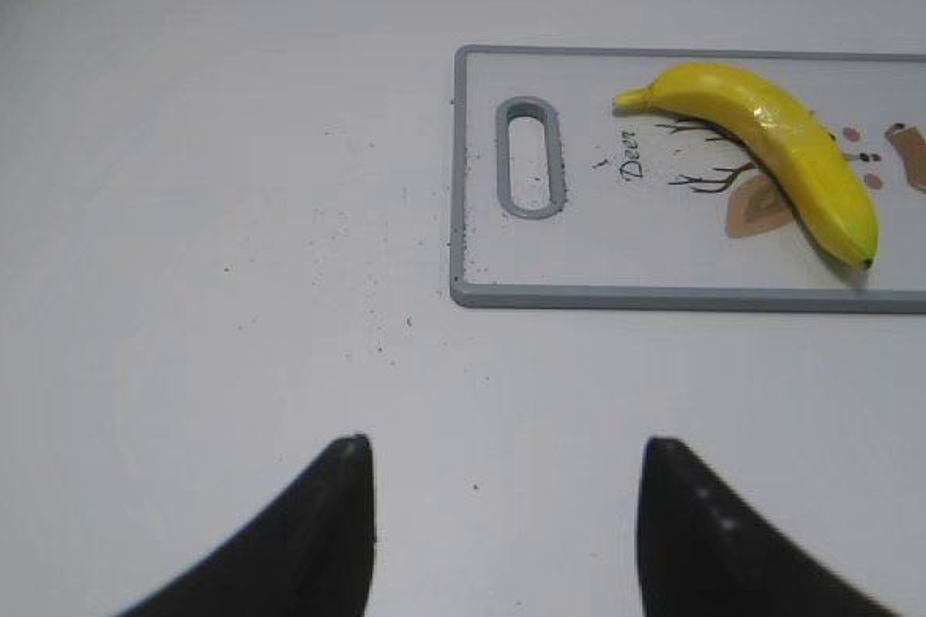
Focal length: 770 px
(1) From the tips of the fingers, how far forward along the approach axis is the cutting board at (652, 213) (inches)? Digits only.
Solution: 13.5
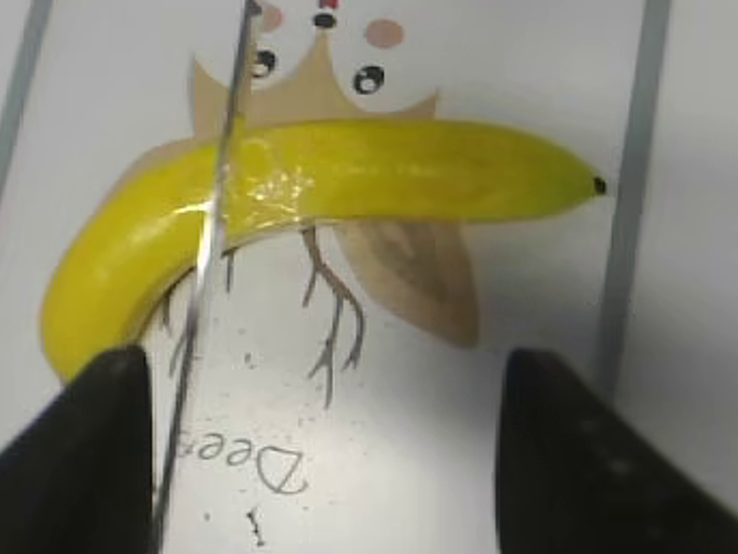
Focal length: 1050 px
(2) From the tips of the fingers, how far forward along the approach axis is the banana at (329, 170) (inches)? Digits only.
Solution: 7.8
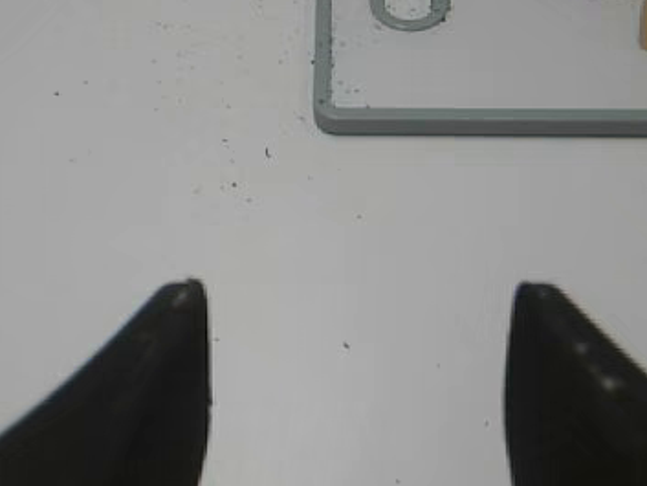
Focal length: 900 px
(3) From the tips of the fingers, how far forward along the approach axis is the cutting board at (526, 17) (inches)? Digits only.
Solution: 13.4
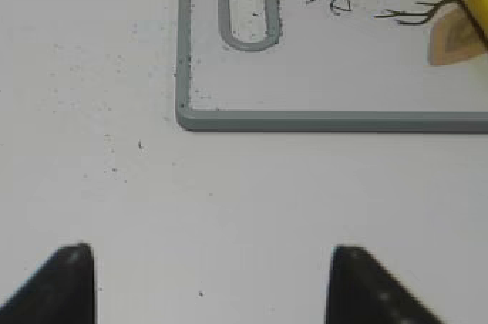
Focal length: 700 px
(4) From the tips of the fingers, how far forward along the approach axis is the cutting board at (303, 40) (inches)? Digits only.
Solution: 13.5
